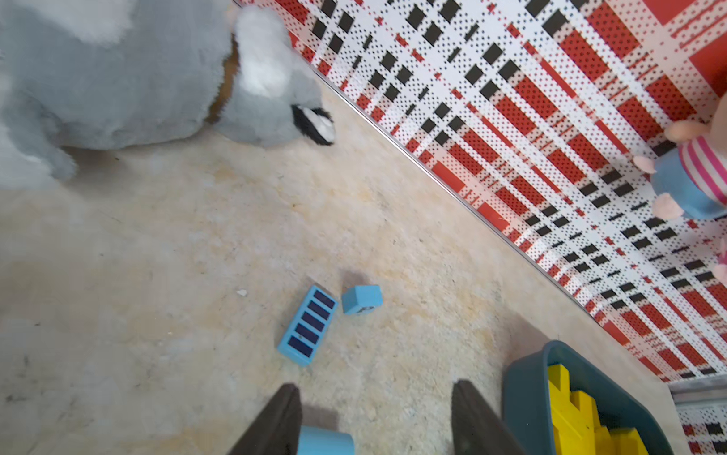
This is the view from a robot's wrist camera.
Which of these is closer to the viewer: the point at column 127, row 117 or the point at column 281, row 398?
the point at column 281, row 398
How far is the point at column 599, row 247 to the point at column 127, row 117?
~68.2 centimetres
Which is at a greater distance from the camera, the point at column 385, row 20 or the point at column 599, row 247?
the point at column 599, row 247
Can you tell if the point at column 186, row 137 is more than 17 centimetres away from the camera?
yes
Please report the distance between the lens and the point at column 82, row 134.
~20.2 centimetres
